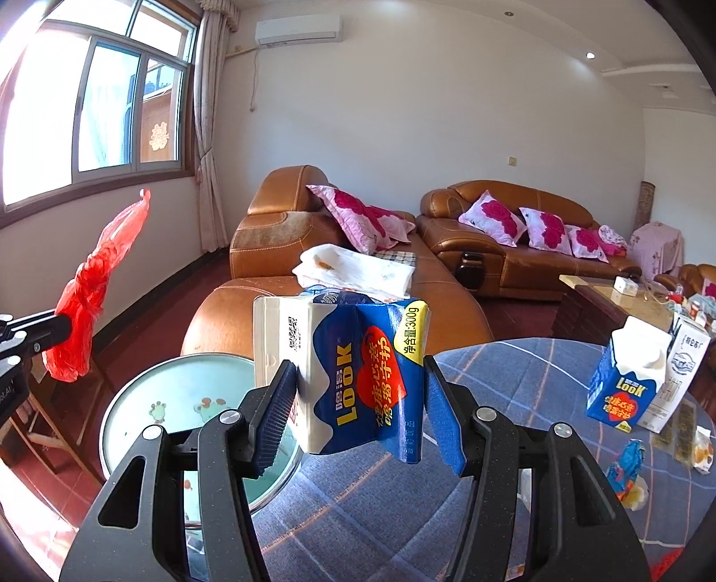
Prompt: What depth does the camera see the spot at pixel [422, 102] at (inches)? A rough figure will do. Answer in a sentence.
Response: From the lens, the spot at pixel [422, 102] is about 79 inches away.

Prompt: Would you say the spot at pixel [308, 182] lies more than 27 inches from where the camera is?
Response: yes

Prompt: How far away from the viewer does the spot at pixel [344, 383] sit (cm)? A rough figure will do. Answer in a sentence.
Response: From the lens, the spot at pixel [344, 383] is about 11 centimeters away.

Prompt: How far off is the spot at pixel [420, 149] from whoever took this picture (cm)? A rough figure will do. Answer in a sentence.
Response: From the lens, the spot at pixel [420, 149] is about 219 centimeters away.

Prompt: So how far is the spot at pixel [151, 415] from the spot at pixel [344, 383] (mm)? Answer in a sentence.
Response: From the spot at pixel [151, 415] to the spot at pixel [344, 383] it is 300 millimeters.

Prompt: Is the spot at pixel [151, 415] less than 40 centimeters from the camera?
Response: yes

